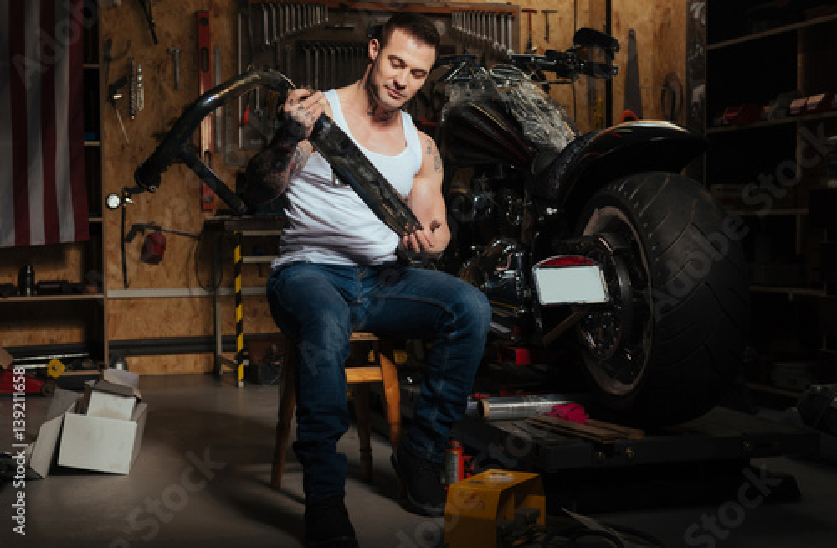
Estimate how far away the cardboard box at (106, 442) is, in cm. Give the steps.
Edges: (60, 439), (142, 438)
True size across the view ~ 24.6 cm
Apparent size = sqrt((142 - 60)**2 + (439 - 438)**2) = 82 px
Focal length ~ 930 px
Depth = focal length * true size / apparent size = 930 * 24.6 / 82 = 279.0 cm
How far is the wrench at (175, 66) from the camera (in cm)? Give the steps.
Edges: (174, 46), (174, 90)
True size across the view ~ 23.1 cm
Apparent size = 90 - 46 = 44 px
Depth = focal length * true size / apparent size = 930 * 23.1 / 44 = 488.2 cm
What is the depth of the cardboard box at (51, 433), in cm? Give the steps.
Edges: (69, 390), (33, 473)
True size across the view ~ 26.3 cm
Apparent size = sqrt((69 - 33)**2 + (473 - 390)**2) = 90 px
Depth = focal length * true size / apparent size = 930 * 26.3 / 90 = 271.8 cm
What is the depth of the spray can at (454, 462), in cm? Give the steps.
Edges: (453, 439), (454, 483)
True size across the view ~ 11.6 cm
Apparent size = sqrt((454 - 453)**2 + (483 - 439)**2) = 44 px
Depth = focal length * true size / apparent size = 930 * 11.6 / 44 = 245.2 cm
